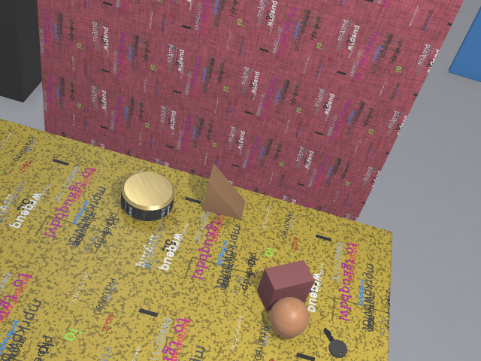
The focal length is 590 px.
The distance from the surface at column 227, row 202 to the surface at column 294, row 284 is 20cm.
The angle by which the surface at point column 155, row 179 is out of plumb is 90°.
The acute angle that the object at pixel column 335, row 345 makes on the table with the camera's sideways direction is 43°.
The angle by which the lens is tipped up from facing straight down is 46°.
